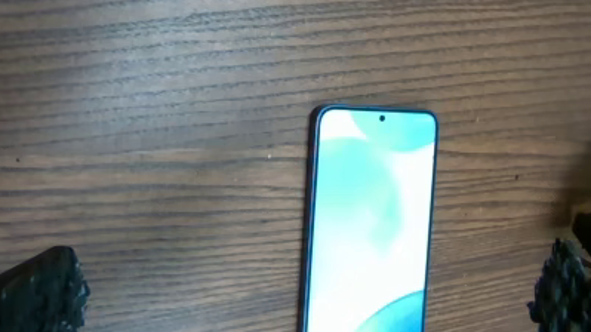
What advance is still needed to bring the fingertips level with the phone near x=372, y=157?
Close to 14.3 cm.
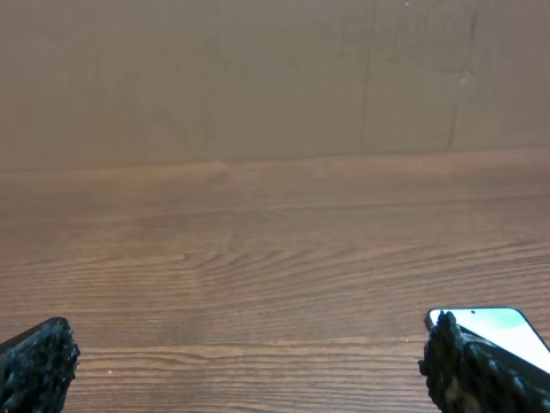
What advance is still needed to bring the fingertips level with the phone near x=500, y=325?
Close to 14.9 cm.
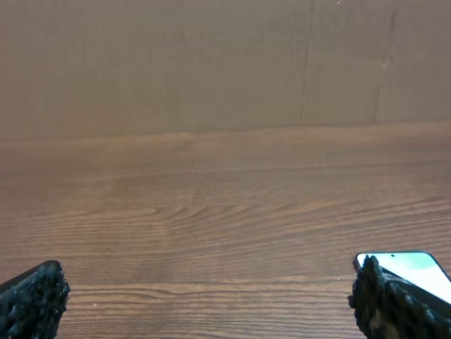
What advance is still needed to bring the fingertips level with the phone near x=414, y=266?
Close to 14.9 cm.
